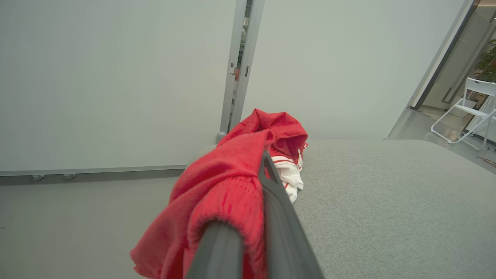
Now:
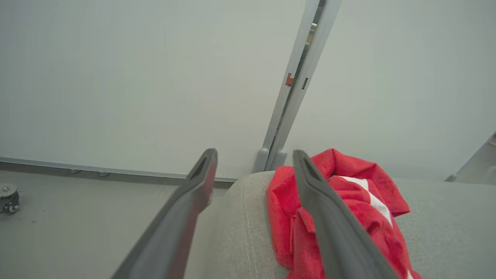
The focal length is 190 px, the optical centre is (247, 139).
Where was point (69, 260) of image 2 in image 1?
[48, 253]
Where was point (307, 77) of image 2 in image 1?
[247, 66]
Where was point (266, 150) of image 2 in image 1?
[223, 134]
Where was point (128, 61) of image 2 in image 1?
[82, 63]
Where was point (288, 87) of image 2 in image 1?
[233, 76]
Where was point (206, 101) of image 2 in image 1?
[162, 94]
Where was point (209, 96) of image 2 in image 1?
[163, 89]
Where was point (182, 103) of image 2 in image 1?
[139, 97]
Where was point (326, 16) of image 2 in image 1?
[254, 14]
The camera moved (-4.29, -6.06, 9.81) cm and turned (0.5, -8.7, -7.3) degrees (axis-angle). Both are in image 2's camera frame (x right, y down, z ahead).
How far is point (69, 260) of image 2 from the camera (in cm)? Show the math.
In image 1: (48, 253)
Lens distortion: too large to triangulate
Depth ≈ 45.7 cm
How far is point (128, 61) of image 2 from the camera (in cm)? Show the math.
In image 1: (82, 63)
Lens distortion: too large to triangulate
Depth ≈ 47.6 cm
